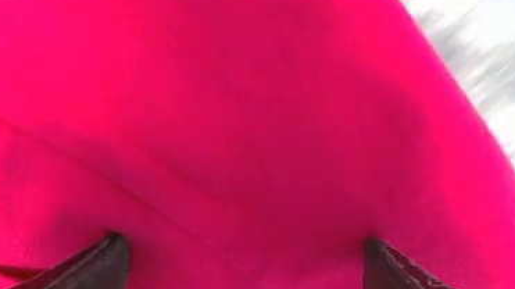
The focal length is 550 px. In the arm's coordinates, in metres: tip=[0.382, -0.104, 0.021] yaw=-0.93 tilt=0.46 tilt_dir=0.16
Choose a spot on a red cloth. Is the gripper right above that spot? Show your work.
Red cloth: pixel (150, 45)
Where the gripper would land: (241, 244)
Gap right in the image ~ -0.020 m
Gap up in the image ~ 0.055 m
Image right, in the arm's axes = (cos(yaw), sin(yaw)) = (cos(-0.93), sin(-0.93)) = (0.598, -0.802)
Image up, in the arm's axes = (-sin(yaw), cos(yaw)) = (0.802, 0.598)
Move = gap right * image right + gap up * image up = -0.020 * (0.598, -0.802) + 0.055 * (0.802, 0.598) = (0.032, 0.049) m
Target = tip + move = (0.382, -0.104) + (0.032, 0.049) = (0.414, -0.055) m
Distance to move = sqrt(0.032**2 + 0.049**2) = 0.059 m
Lined up (within 0.02 m)? 0.059 >= 0.02, so no
